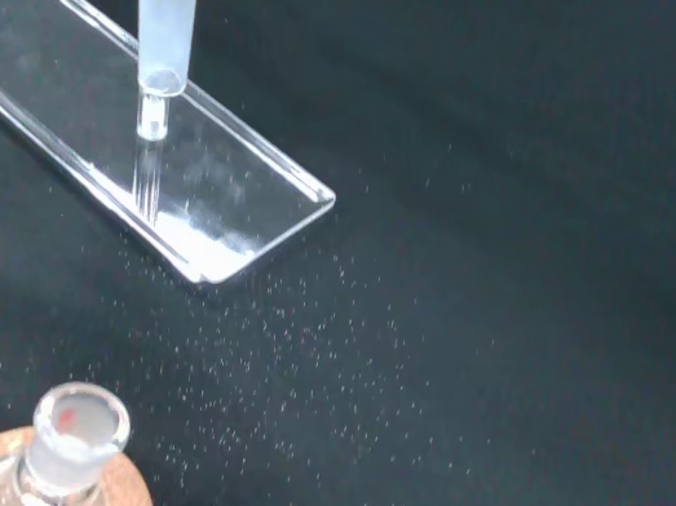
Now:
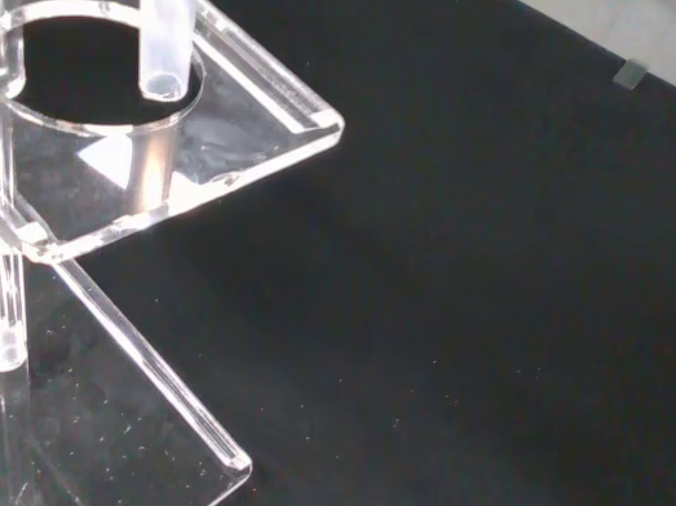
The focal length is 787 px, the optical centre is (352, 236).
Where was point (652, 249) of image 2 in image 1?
[604, 75]
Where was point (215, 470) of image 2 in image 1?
[310, 200]
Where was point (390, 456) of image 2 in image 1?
[428, 195]
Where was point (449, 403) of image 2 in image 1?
[464, 167]
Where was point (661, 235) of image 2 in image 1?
[610, 66]
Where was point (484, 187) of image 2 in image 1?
[473, 34]
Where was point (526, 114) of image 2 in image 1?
out of view
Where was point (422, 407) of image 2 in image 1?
[446, 169]
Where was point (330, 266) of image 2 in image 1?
[366, 84]
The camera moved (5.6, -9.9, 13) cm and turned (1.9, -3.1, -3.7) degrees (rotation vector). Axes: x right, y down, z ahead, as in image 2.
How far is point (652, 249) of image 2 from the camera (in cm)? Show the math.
Same point in image 1: (604, 75)
Lens distortion: small
Corrected for the turn = (604, 75) rotated by (-1.9, 3.1, 3.7) degrees = (659, 117)
Disparity in y = 117 - 249 = -132 px
Pixels from centre = 117 - 236 = -119 px
Depth = (focal length × move down - pixels from centre × move ahead) / disparity = (787 × (-9.9) - (-119) × 13) / (-132) = (-7791.3 - (-1547)) / (-132) = -6244.3 / (-132) = 47.3 cm
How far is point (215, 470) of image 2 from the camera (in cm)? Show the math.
Same point in image 1: (310, 200)
Lens distortion: small
Corrected for the turn = (310, 200) rotated by (-1.9, 3.1, 3.7) degrees = (354, 225)
Disparity in y = 225 - 470 = -245 px
Pixels from centre = 225 - 236 = -11 px
Depth = (focal length × move down - pixels from centre × move ahead) / disparity = (787 × (-9.9) - (-11) × 13) / (-245) = (-7791.3 - (-143)) / (-245) = -7648.3 / (-245) = 31.2 cm
